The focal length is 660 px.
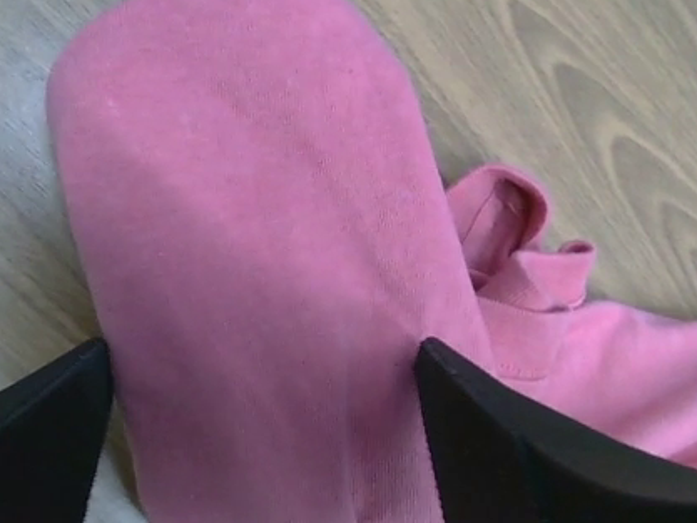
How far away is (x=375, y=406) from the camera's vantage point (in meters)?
0.157

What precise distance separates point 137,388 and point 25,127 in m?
0.076

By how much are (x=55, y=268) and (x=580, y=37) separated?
189mm

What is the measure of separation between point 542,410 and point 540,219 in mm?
108

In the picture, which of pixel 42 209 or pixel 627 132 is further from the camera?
pixel 627 132

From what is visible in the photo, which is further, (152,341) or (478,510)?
(152,341)

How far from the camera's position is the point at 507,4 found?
0.222 m

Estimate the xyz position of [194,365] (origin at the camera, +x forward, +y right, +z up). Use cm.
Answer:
(14.7, -3.5, -2.4)

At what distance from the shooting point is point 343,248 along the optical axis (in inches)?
6.10

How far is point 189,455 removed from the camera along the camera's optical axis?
15.1 cm

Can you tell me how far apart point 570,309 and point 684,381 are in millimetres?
59

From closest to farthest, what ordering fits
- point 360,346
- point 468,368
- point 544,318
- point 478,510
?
point 478,510 < point 468,368 < point 360,346 < point 544,318

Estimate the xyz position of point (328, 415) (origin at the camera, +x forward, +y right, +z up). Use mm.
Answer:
(154, -5, -36)

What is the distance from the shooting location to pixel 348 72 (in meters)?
0.159

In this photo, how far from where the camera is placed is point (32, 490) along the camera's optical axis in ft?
0.326

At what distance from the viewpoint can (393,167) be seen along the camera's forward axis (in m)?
0.161

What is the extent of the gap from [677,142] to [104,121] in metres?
0.210

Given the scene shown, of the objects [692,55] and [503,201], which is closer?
[503,201]

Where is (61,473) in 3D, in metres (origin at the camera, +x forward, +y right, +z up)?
(0.112, -0.052, -0.038)

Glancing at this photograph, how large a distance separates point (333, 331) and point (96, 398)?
0.179 ft

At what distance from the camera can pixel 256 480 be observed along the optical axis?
6.05 inches

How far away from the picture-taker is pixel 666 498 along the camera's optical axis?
65 mm

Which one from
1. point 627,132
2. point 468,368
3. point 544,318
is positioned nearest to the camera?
point 468,368
